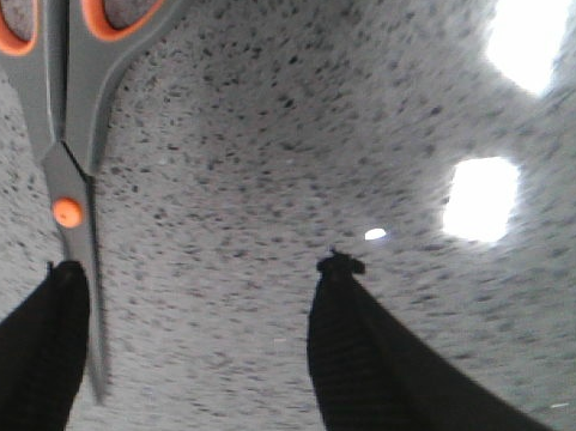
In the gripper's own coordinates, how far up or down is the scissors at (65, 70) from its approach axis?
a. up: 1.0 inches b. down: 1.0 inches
a
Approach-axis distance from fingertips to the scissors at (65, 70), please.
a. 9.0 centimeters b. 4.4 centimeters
a
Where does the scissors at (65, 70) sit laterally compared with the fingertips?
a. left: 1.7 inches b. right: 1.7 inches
a
